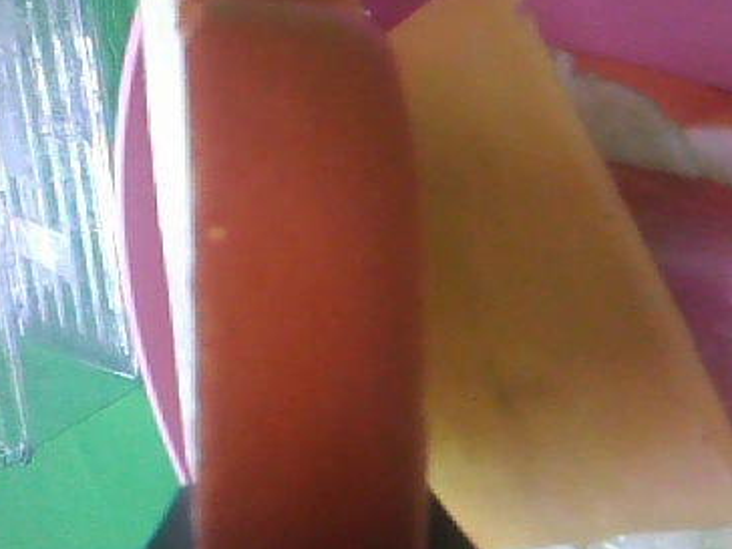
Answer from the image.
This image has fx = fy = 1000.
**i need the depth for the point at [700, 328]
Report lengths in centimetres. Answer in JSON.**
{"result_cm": 14.0}

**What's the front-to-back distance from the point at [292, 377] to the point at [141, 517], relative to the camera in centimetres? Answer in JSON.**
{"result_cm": 25.2}

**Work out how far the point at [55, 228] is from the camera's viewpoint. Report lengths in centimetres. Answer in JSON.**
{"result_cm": 30.8}

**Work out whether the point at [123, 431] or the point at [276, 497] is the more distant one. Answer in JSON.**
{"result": "point at [123, 431]"}

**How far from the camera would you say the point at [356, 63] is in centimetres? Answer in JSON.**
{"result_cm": 8.1}

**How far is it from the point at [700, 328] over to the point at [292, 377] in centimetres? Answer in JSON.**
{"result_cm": 8.1}

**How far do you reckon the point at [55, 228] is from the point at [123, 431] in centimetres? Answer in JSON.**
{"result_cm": 6.9}

